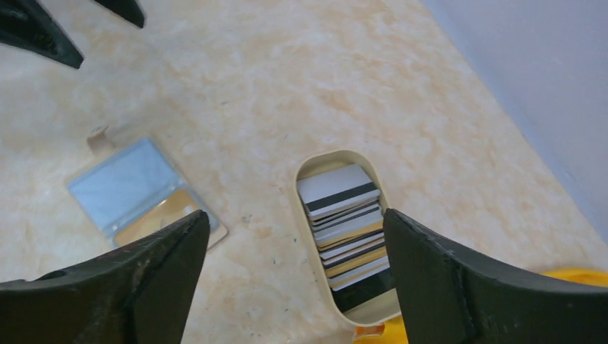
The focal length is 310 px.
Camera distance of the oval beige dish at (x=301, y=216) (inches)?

13.4

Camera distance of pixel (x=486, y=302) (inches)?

2.7

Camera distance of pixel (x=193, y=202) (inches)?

13.6

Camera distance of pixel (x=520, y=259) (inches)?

16.2

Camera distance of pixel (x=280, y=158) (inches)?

15.5

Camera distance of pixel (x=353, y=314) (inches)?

12.9

